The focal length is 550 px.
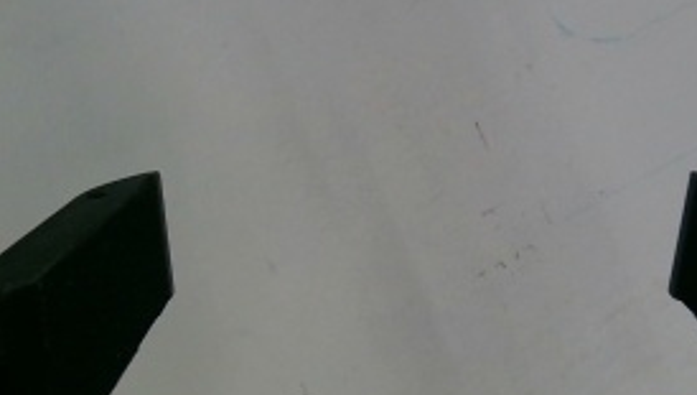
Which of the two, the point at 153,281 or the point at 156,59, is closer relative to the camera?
the point at 153,281

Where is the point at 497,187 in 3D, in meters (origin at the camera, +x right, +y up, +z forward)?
(0.077, 0.005, 0.283)

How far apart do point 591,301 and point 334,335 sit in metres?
0.13

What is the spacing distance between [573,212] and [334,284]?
129 mm

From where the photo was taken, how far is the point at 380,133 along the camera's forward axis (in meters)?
0.28

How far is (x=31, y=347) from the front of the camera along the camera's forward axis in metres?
0.07

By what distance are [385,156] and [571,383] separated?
15.0cm

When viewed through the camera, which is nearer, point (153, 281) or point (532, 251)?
point (153, 281)

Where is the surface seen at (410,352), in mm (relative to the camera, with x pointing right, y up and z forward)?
(31, -77, 279)

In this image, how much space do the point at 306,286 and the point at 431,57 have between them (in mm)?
132

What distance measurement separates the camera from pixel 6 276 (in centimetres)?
6.6

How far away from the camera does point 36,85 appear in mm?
269

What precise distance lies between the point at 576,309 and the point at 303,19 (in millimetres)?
204

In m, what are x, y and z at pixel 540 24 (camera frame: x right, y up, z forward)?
(0.102, 0.092, 0.285)

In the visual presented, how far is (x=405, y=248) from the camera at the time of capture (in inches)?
11.00

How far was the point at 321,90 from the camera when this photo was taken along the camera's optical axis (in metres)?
0.28

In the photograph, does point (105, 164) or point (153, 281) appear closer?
point (153, 281)

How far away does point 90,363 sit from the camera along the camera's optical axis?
0.08m

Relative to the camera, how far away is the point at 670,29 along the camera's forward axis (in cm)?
28.9

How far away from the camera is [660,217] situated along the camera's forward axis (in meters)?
0.29

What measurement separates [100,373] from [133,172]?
0.21 meters
